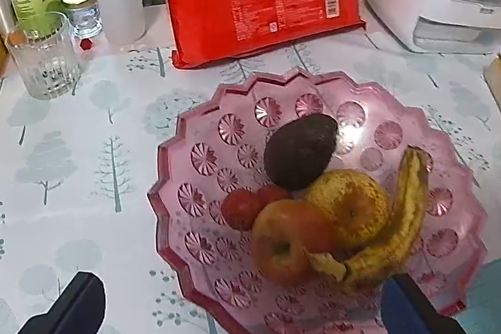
- distance from the banana @ (378,259) to the dark avocado @ (300,151) (millimetres)?
= 107
- distance from the apple @ (289,229) to the small red fruit @ (241,206) (millimetres)?
= 47
- Could you tell me whether the dark avocado would fit into a gap 36 mm wide? Yes or no?
= no
